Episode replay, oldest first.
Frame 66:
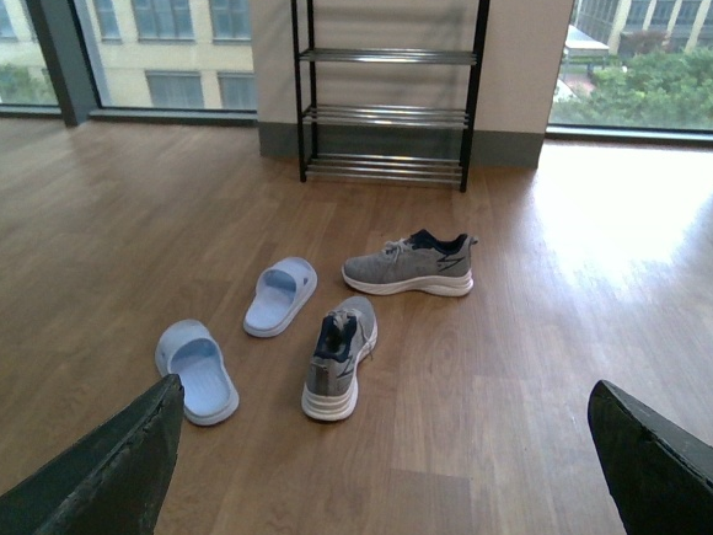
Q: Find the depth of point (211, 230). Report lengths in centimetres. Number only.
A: 123
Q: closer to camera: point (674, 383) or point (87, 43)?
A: point (674, 383)
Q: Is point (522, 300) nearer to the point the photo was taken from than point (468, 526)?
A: No
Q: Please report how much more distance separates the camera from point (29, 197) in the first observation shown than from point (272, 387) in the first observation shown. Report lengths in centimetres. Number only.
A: 60
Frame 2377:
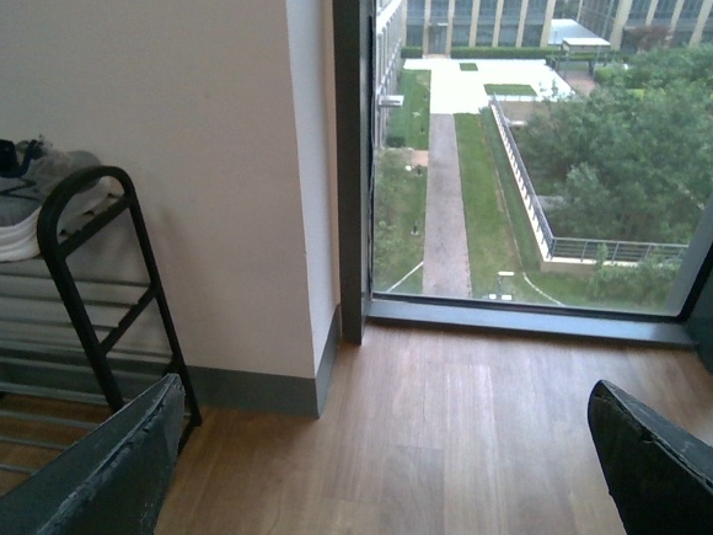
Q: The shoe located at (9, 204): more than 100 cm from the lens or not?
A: No
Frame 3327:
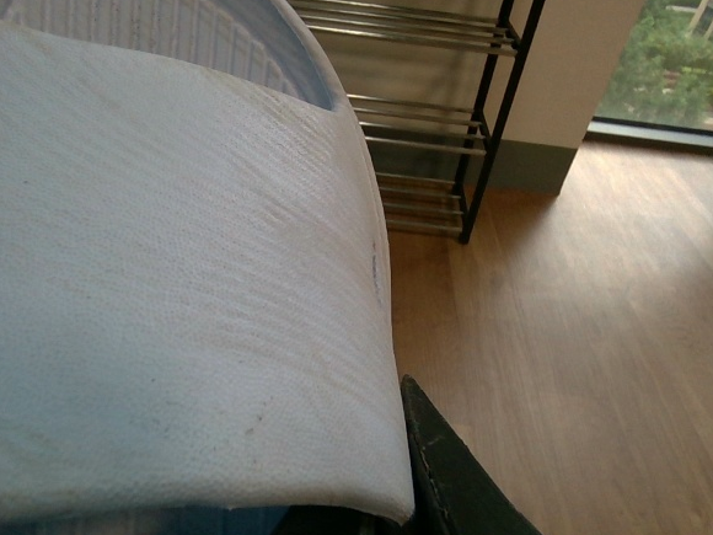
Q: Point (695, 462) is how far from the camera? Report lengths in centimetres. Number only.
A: 64
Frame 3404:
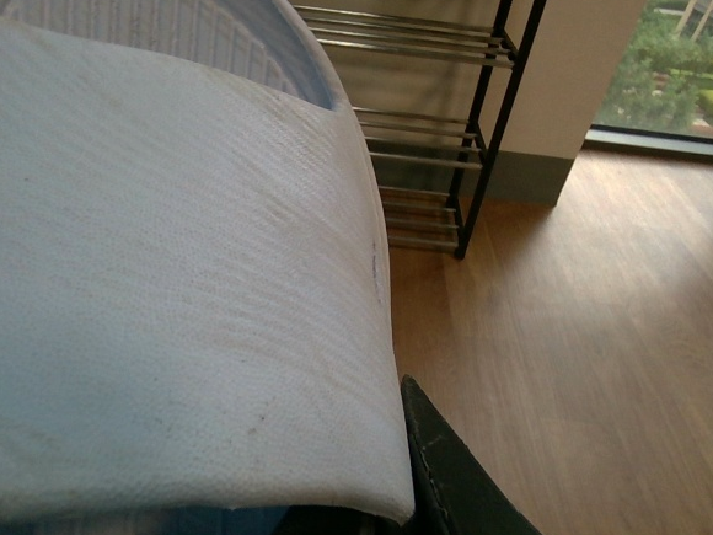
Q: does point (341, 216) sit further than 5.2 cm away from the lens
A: Yes
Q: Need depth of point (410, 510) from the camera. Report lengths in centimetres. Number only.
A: 7
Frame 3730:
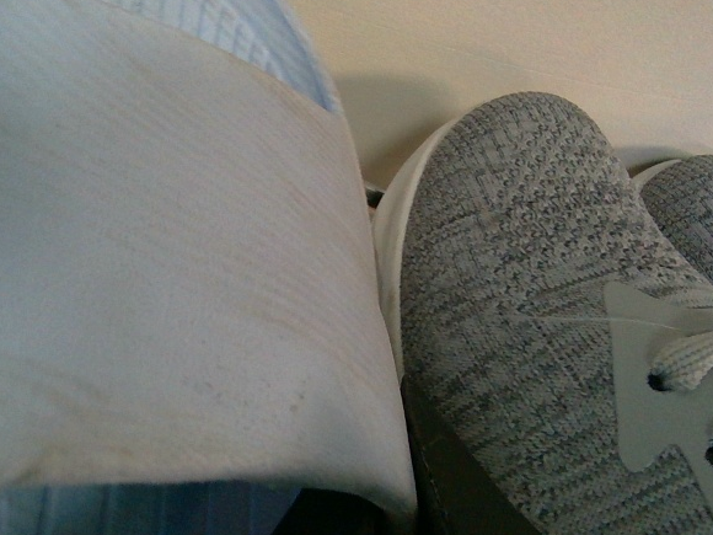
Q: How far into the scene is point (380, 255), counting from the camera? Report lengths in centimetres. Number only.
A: 11
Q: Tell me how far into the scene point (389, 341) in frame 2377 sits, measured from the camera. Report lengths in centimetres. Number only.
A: 118
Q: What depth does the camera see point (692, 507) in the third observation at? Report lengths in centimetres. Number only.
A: 59
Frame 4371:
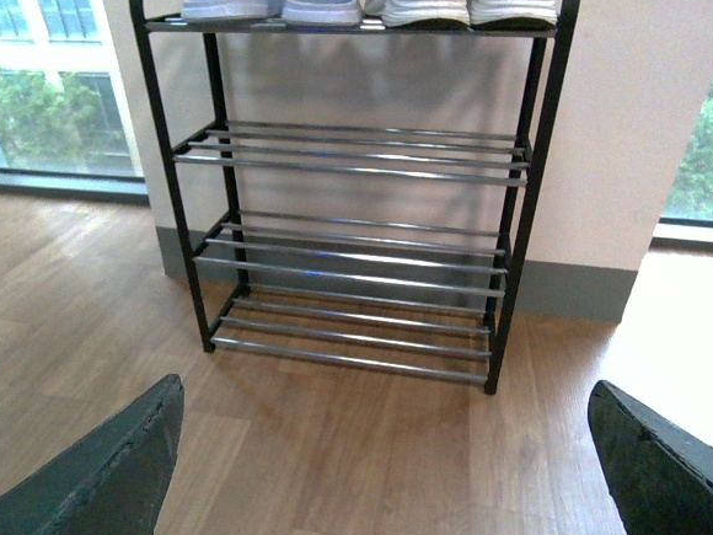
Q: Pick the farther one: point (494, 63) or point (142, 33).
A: point (494, 63)
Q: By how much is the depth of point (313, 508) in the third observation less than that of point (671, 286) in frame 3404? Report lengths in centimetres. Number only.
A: 87
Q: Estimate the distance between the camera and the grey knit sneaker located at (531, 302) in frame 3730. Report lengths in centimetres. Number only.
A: 10
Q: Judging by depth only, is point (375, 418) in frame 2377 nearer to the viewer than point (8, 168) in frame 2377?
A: No
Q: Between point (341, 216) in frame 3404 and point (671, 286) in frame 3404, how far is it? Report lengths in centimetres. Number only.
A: 104
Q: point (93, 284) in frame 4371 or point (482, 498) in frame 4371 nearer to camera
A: point (482, 498) in frame 4371
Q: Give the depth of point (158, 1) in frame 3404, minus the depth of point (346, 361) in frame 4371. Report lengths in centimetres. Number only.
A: -74
